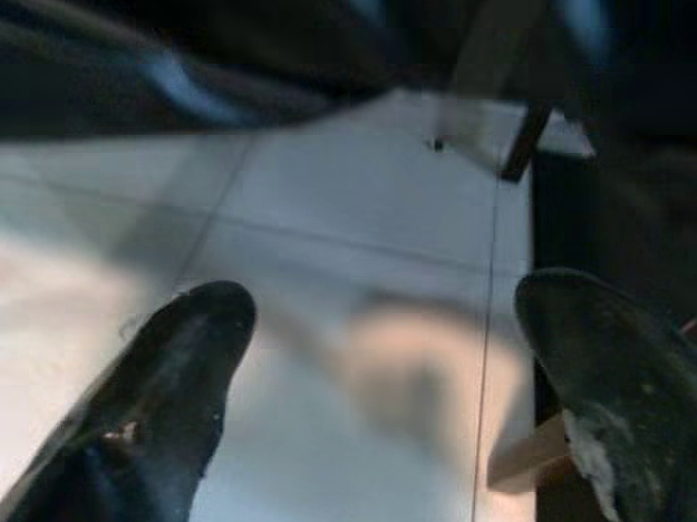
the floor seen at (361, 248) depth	91.6 cm.
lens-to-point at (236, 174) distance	103.5 cm.
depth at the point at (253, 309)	9.8 cm.
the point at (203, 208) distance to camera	97.9 cm.
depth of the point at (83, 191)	100.9 cm.
